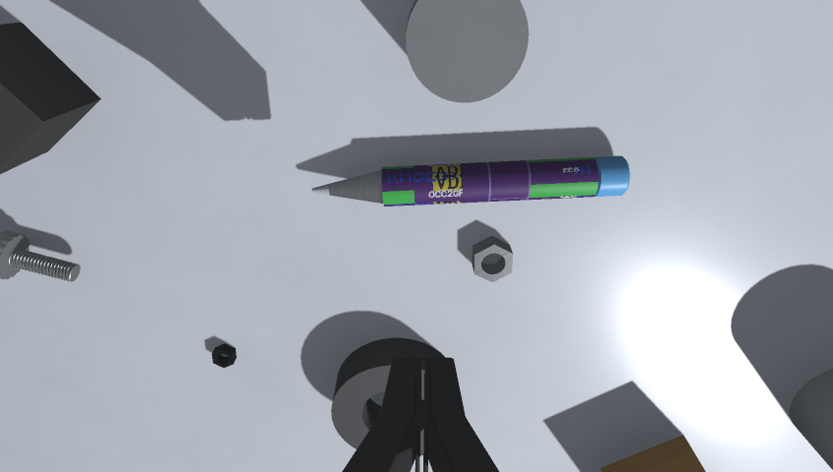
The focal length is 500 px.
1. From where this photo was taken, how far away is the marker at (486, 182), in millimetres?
~188 millimetres
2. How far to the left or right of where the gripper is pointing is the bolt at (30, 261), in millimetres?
160 millimetres to the left
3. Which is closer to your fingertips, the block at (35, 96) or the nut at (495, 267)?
the nut
